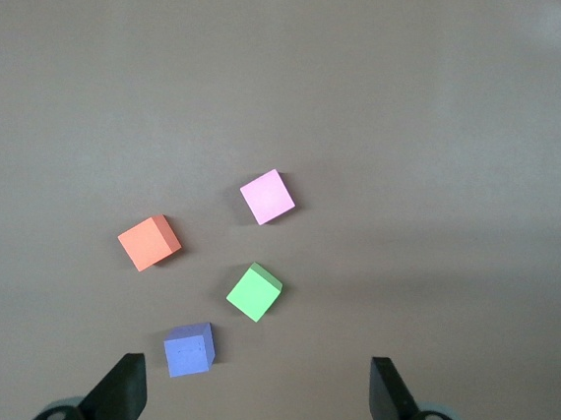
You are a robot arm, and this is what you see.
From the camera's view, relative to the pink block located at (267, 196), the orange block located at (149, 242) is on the left.
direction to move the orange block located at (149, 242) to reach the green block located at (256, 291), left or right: right
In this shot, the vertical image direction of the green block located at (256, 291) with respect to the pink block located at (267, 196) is down.
